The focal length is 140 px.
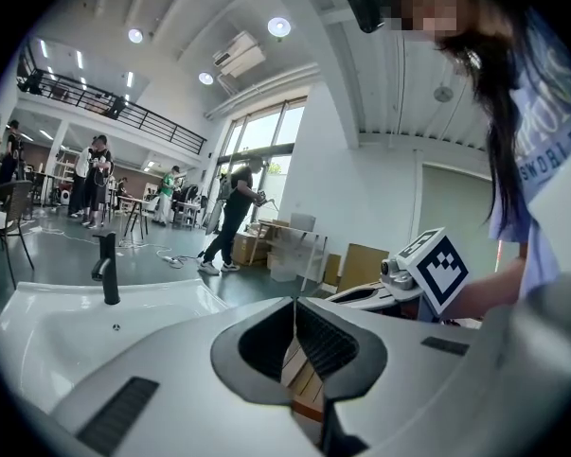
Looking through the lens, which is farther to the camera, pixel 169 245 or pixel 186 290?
pixel 169 245

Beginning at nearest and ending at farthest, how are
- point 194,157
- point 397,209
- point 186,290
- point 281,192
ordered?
point 186,290 → point 397,209 → point 281,192 → point 194,157

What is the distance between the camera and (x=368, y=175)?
79.95 inches

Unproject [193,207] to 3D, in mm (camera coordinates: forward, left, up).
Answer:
(3694, 2608, 584)

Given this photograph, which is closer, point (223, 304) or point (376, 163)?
point (223, 304)

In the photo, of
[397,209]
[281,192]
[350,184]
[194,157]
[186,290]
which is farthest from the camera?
[194,157]

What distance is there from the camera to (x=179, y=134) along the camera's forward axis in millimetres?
4081

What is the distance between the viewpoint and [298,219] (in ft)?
6.913

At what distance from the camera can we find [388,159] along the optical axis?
1868 mm

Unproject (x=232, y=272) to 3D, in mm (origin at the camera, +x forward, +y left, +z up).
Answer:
(1857, 722, -592)

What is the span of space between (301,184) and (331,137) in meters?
1.105

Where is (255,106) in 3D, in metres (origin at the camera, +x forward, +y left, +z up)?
(3.881, 1.053, 4.060)

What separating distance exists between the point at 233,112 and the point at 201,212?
380.0 centimetres

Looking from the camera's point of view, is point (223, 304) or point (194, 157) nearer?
point (223, 304)

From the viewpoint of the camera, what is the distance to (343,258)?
2.159 m

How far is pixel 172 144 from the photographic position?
3943 millimetres

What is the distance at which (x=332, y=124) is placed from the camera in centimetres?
237.3

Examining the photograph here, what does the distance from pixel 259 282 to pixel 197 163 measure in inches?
213.86

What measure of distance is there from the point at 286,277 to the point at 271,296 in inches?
21.39

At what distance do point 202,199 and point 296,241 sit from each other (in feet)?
12.006

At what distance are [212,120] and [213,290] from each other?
6655 mm

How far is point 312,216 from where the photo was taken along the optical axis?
2.054 meters

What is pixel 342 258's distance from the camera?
2164 mm
